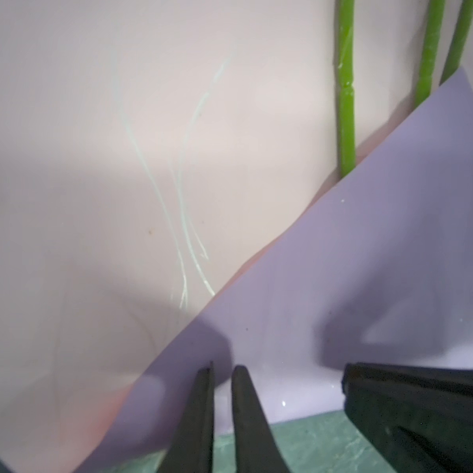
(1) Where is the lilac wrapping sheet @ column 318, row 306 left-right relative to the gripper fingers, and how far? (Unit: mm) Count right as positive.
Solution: +43
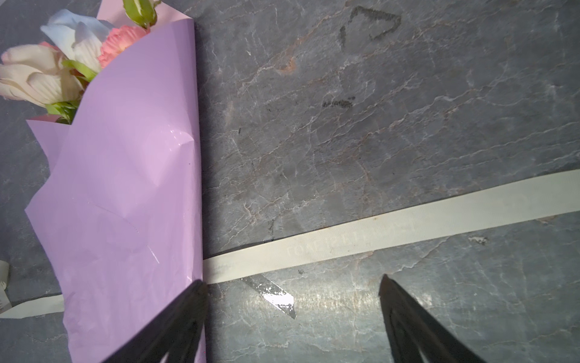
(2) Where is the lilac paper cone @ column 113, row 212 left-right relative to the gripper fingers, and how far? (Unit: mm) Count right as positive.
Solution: -205
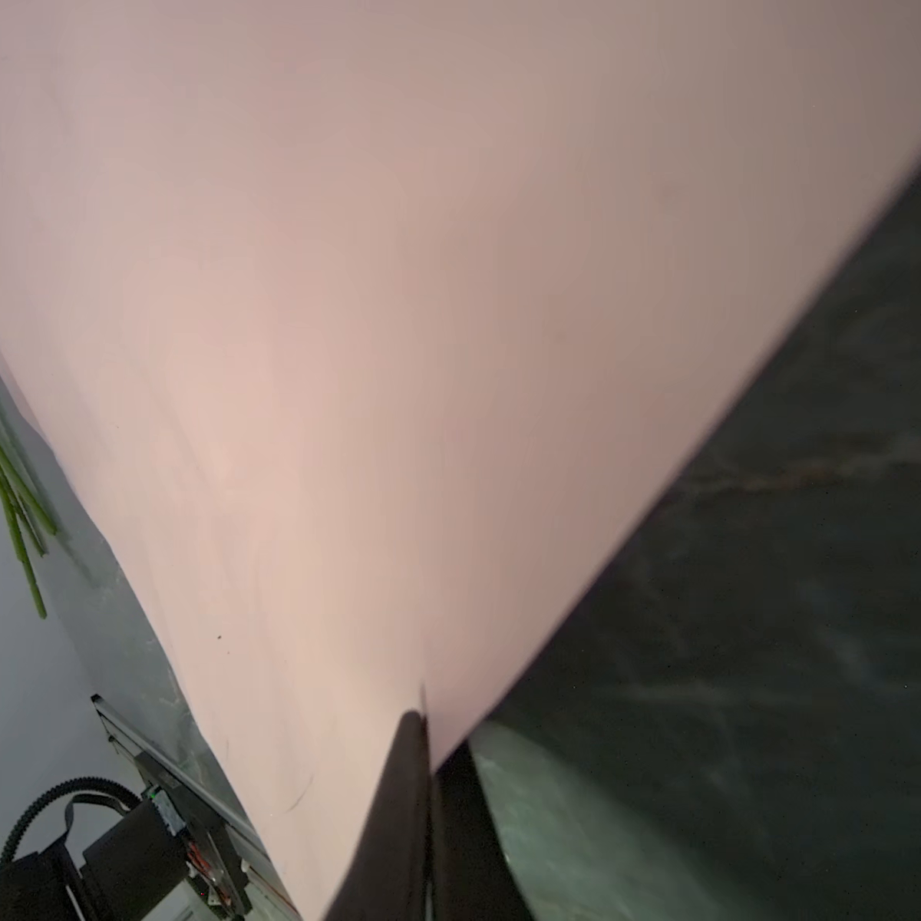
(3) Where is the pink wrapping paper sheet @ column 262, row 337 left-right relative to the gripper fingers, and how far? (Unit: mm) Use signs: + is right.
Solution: -25
